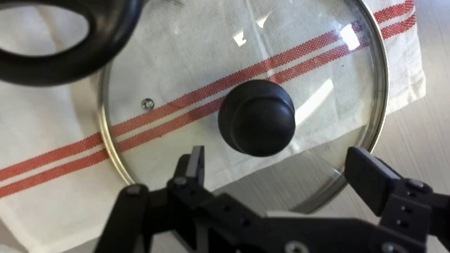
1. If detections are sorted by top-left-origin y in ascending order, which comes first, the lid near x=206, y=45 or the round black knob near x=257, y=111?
the lid
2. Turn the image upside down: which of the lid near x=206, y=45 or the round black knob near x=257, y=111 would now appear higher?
the round black knob
